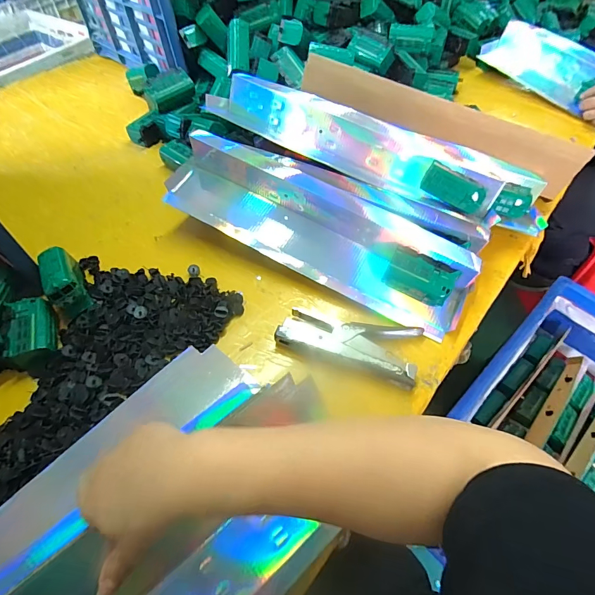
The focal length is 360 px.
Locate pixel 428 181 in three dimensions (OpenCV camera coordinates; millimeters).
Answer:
(198, -175, 551)

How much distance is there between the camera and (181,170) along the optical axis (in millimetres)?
622

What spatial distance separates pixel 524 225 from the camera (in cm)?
61.2

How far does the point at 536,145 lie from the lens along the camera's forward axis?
58.5 centimetres

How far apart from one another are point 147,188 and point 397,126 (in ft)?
1.57

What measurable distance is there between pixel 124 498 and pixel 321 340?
0.903 feet

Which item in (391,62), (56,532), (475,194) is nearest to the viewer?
(56,532)

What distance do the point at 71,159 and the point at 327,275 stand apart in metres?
0.62

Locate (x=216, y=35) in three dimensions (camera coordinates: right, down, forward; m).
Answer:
(-0.169, -0.547, 0.759)

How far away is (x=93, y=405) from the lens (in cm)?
43.2

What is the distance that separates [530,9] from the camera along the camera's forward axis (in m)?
1.03

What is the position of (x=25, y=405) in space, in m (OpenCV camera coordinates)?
(-0.325, 0.129, 0.435)

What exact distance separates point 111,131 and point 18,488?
0.74 meters

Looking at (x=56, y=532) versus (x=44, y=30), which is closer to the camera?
(x=56, y=532)

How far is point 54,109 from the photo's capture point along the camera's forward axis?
88.0 cm

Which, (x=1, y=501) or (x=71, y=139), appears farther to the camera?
(x=71, y=139)

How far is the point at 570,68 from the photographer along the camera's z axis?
0.86 metres

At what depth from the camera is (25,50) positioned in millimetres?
2092

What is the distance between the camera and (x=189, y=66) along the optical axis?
2.601 ft

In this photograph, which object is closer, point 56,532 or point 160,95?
point 56,532

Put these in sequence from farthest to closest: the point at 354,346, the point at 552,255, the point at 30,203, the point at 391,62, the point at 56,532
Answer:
the point at 552,255 → the point at 391,62 → the point at 30,203 → the point at 354,346 → the point at 56,532

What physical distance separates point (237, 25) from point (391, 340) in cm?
68.9

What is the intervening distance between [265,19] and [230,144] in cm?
41.4
